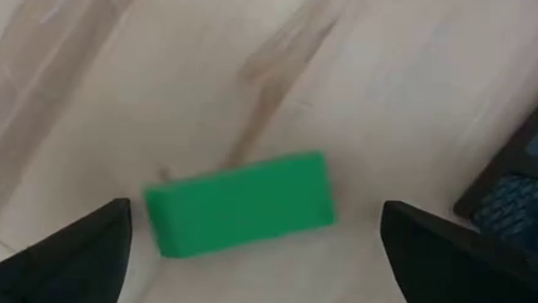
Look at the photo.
Tip to tip, the small green eraser measures about two inches.
